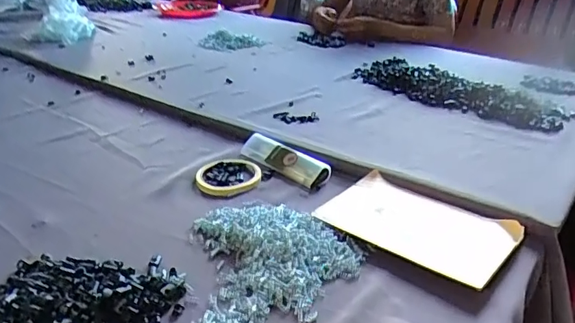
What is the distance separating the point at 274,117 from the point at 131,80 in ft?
1.375

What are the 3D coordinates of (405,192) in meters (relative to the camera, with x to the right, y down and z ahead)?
(0.162, 0.042, 0.671)

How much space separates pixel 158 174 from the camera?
72.2 cm

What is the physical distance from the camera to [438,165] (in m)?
0.761

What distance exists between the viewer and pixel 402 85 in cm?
108.7

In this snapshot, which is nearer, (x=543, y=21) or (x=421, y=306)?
(x=421, y=306)

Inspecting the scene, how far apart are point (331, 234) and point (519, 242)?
0.722 feet

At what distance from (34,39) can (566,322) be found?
146.8cm

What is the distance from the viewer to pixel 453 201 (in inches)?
25.45

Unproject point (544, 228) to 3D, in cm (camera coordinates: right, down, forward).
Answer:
(31.0, 8.1, 59.2)

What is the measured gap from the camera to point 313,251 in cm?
53.5

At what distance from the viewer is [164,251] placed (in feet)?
1.791

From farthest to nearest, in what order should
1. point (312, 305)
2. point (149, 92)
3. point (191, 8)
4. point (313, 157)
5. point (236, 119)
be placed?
1. point (191, 8)
2. point (149, 92)
3. point (236, 119)
4. point (313, 157)
5. point (312, 305)

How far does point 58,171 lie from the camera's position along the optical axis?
2.358 feet

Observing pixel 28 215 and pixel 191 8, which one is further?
pixel 191 8

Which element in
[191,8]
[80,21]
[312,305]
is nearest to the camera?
[312,305]

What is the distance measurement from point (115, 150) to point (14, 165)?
148mm

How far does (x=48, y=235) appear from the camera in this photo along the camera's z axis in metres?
0.569

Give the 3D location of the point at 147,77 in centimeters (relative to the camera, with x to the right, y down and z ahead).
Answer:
(-32.1, -19.3, 112.9)

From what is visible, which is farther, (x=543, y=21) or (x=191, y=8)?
(x=543, y=21)

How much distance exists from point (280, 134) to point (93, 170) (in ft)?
0.974

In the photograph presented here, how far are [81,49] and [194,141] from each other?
77.2cm

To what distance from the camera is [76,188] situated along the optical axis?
67.3 cm
